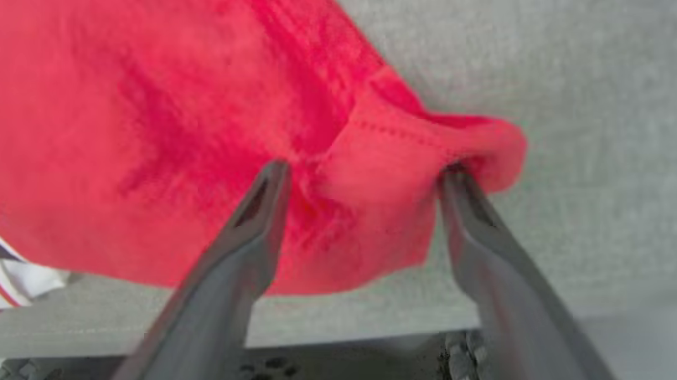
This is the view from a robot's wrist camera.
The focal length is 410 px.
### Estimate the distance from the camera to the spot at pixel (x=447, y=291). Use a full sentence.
The camera's distance to the spot at pixel (x=447, y=291) comes out to 13.5 centimetres.

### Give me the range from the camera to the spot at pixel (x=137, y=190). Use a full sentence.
The z-distance from the camera to the spot at pixel (x=137, y=190) is 13.4 centimetres.

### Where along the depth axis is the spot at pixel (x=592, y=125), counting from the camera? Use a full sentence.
From the lens, the spot at pixel (x=592, y=125) is about 10.9 centimetres away.

